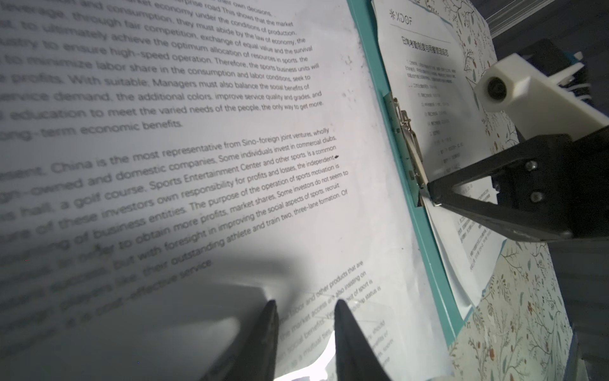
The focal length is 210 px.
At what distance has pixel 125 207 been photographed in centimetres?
7.5

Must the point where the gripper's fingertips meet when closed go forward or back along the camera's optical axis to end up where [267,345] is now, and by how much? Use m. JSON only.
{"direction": "back", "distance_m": 0.023}

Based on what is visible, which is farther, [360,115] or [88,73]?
[360,115]

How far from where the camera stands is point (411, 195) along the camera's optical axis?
178 millimetres

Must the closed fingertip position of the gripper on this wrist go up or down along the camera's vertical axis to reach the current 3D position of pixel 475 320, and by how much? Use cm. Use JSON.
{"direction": "down", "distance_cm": 7.3}

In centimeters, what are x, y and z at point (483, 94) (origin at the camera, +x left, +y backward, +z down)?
(-15.8, -18.9, -7.9)

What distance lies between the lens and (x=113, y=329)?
69 millimetres

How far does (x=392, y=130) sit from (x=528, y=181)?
0.328ft

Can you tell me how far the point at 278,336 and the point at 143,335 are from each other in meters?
0.052

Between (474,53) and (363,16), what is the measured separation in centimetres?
37.4

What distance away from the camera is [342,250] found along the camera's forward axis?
126mm

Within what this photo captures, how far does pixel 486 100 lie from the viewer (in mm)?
188

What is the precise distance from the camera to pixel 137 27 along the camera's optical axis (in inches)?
3.44

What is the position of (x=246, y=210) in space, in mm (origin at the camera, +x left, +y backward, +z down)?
(27, -99, 9)

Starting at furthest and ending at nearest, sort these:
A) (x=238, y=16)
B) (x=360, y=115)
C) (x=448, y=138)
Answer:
1. (x=448, y=138)
2. (x=360, y=115)
3. (x=238, y=16)

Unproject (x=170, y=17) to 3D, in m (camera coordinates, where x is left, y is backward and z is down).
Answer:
(0.060, -0.096, -0.072)

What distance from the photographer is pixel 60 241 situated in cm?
6.5

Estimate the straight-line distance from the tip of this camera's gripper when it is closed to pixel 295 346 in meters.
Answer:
0.021

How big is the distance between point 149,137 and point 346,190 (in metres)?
0.103

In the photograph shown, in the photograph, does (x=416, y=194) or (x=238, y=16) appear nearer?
(x=238, y=16)

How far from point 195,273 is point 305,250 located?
2.04 inches

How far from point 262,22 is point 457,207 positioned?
0.176 m

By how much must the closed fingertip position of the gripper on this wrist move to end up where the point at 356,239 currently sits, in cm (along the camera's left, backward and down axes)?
(-3.3, -3.9, -2.3)

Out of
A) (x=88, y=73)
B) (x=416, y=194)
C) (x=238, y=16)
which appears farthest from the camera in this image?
(x=416, y=194)

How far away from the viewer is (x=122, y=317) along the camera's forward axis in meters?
0.070

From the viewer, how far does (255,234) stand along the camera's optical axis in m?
0.100

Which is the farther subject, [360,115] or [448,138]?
[448,138]
